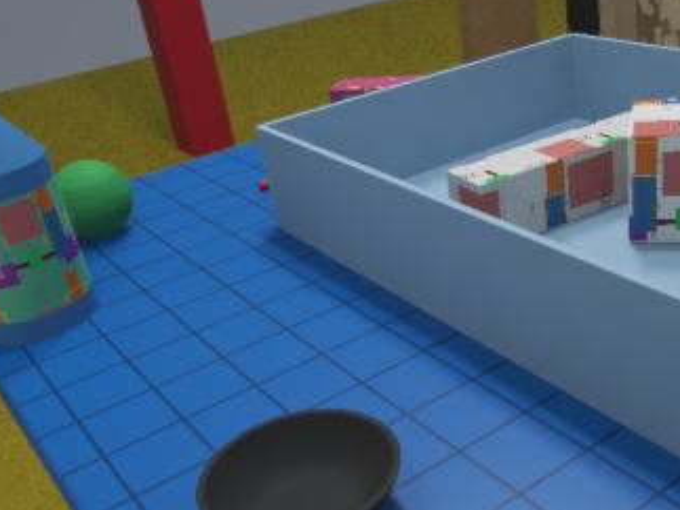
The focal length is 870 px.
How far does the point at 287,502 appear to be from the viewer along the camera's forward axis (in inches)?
14.22

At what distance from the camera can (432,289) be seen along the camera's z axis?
1.572 feet

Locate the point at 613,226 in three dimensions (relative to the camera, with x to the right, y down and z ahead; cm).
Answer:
(17.7, -1.9, 54.7)

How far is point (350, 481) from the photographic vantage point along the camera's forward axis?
1.198 feet

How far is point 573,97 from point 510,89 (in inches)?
2.94

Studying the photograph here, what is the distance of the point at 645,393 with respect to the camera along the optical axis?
13.78 inches

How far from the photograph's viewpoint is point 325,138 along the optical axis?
640mm

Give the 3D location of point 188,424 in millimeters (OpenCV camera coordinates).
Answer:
(-73, 83, 434)

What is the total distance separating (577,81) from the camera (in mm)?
742

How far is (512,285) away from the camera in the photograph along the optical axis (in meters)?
0.409

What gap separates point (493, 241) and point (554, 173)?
0.157 meters

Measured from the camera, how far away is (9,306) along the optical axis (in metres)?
0.533

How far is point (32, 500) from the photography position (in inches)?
61.39

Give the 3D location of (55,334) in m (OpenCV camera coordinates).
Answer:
(-0.167, 0.048, 0.546)
